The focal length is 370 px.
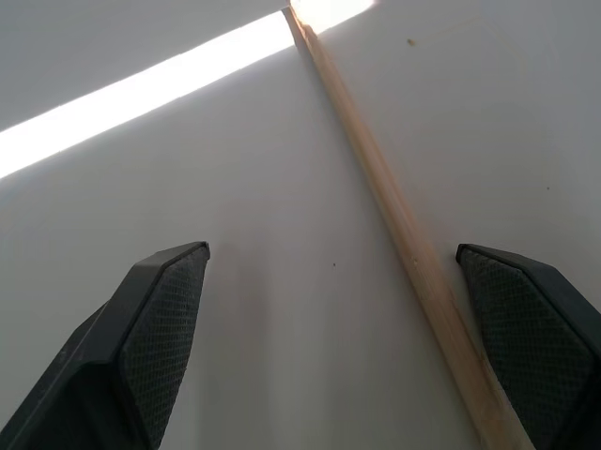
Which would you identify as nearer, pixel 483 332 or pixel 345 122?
pixel 483 332

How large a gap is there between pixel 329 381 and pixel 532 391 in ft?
0.143

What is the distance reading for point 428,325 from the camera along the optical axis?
0.095 metres

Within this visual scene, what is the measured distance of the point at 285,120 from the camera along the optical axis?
0.131 m

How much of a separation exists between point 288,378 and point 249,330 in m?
0.016

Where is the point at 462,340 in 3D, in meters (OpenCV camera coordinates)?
(0.040, 0.028, 0.091)

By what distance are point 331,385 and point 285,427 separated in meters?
0.015

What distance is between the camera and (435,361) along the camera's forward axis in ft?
0.297

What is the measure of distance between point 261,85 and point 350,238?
2.83 inches

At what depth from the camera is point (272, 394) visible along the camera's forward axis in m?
0.092

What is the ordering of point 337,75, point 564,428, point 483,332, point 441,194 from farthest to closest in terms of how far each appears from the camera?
point 337,75 > point 441,194 > point 483,332 > point 564,428

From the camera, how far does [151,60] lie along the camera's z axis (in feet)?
0.516

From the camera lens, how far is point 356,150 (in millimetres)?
119

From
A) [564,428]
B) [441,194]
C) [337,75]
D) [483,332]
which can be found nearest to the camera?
[564,428]

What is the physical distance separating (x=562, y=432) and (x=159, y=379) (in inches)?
2.77

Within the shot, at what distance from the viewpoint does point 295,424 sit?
89 mm

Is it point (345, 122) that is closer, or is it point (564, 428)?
point (564, 428)

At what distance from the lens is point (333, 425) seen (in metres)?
0.088

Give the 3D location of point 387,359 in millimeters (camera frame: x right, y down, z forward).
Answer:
(22, 33, 92)

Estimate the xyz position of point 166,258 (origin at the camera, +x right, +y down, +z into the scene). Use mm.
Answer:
(-28, 7, 80)

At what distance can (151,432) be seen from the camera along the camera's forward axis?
2.57 inches

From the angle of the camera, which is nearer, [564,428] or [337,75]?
[564,428]

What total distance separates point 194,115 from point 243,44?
1.60 inches
